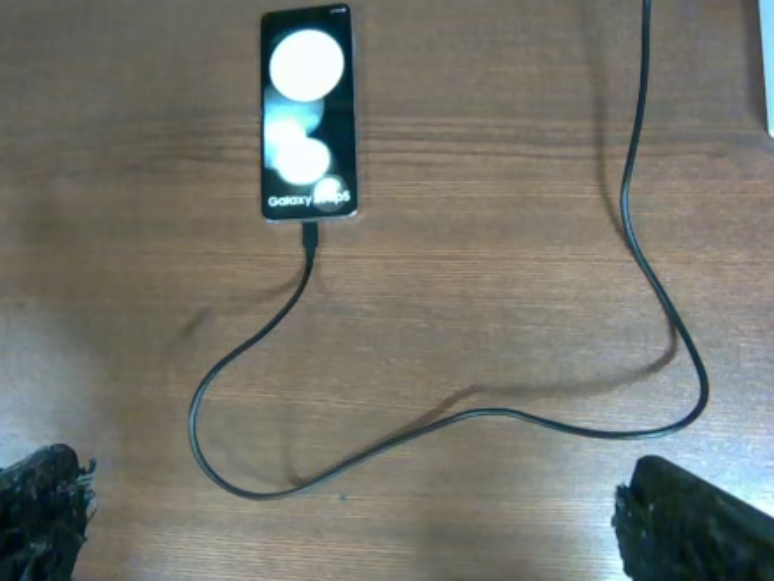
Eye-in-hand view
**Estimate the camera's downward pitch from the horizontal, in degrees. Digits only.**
81

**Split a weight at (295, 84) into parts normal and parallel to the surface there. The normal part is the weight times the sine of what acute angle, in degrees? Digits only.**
90

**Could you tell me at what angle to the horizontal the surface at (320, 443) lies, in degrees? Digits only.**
0

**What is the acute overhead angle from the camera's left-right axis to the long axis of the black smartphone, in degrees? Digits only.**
87

